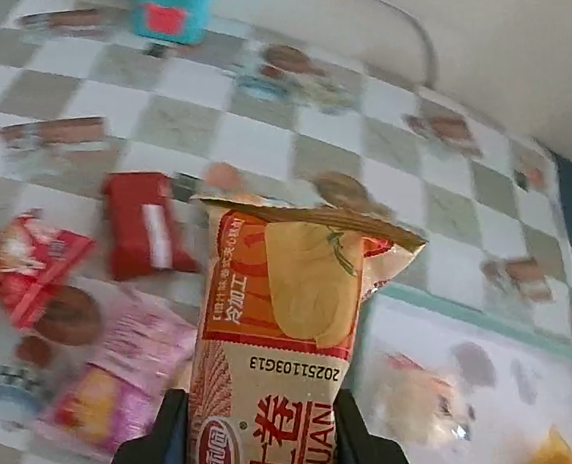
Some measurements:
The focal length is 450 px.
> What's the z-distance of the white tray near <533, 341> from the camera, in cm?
35.3 cm
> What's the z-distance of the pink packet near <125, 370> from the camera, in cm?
22.7 cm
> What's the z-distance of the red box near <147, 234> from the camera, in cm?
28.3 cm
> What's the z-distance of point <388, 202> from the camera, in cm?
40.2 cm
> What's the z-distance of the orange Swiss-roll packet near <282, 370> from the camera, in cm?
9.8 cm
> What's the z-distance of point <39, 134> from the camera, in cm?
32.8 cm
